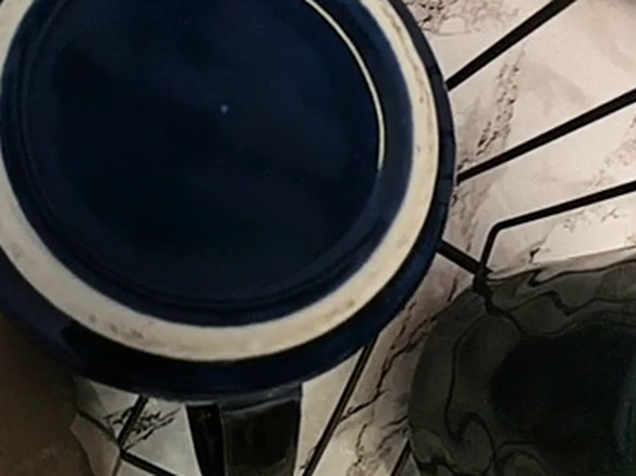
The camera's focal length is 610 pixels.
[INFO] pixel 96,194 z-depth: 7.5 centimetres
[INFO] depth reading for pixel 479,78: 23.5 centimetres
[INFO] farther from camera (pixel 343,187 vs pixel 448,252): Pixel 448,252
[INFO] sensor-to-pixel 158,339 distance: 7.7 centimetres
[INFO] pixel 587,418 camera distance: 11.3 centimetres
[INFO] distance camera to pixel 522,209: 23.3 centimetres
